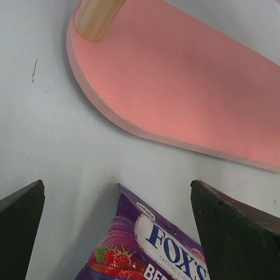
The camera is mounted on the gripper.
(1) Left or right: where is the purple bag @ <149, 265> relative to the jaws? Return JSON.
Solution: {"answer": "right"}
